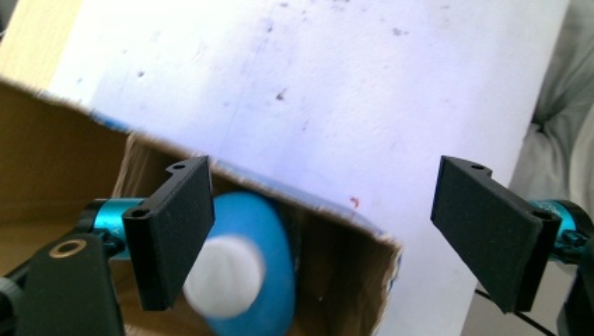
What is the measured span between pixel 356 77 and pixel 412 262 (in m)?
0.200

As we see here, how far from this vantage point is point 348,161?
1.038ft

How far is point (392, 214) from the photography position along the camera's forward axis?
0.313 metres

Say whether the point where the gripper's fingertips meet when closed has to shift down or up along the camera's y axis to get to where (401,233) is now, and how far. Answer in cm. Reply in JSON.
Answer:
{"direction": "down", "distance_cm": 5.9}

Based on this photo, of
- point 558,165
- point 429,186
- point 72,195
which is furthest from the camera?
point 558,165

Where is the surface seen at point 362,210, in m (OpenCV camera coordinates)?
(0.067, 0.044, 0.314)

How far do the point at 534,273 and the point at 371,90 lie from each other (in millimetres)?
274

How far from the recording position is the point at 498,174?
315 mm

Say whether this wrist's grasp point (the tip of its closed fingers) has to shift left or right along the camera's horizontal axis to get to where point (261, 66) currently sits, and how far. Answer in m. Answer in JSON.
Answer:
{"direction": "left", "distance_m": 0.048}

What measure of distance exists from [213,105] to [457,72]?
0.855 feet

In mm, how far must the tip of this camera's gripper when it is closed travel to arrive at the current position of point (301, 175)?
203

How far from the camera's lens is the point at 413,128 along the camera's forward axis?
31.7 centimetres

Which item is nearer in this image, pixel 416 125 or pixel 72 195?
pixel 72 195

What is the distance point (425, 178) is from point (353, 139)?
0.084 meters

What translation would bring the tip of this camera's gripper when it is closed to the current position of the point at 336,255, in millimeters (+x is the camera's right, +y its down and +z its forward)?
(31, 81, 194)

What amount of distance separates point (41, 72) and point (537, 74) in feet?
1.756

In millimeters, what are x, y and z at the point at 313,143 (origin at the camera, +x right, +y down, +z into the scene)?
(17, -26, 318)

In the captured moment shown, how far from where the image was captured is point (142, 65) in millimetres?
327

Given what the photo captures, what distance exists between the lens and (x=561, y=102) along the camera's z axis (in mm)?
454

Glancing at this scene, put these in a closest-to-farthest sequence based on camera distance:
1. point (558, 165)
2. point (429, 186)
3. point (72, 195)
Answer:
point (72, 195) < point (429, 186) < point (558, 165)

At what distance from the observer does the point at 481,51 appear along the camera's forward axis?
32.1 cm

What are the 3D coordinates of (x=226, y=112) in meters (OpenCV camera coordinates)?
(-0.075, -0.059, 0.322)

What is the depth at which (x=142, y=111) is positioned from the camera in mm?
324

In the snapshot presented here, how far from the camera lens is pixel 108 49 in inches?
12.96

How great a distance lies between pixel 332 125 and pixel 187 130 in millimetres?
154

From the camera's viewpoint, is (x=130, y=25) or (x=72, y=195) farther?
(x=130, y=25)
